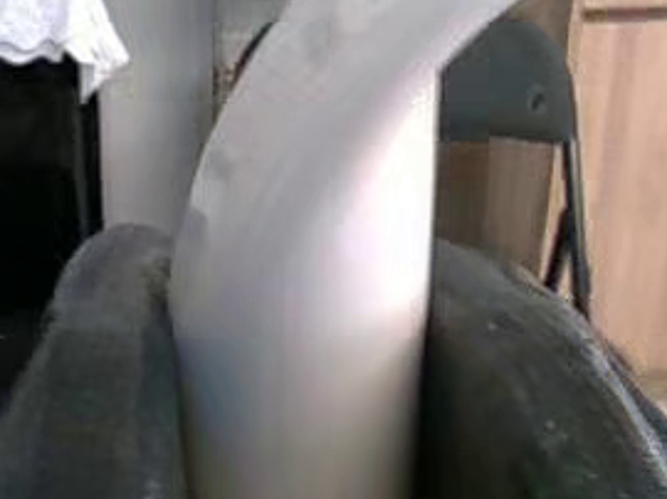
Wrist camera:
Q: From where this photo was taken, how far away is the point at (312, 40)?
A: 0.063 metres
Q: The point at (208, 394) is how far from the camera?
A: 0.075 metres
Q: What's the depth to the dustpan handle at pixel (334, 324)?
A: 0.072 metres
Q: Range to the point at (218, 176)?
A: 0.068 metres
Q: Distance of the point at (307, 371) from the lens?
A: 0.073 metres
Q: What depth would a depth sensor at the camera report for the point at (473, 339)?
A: 0.075 metres
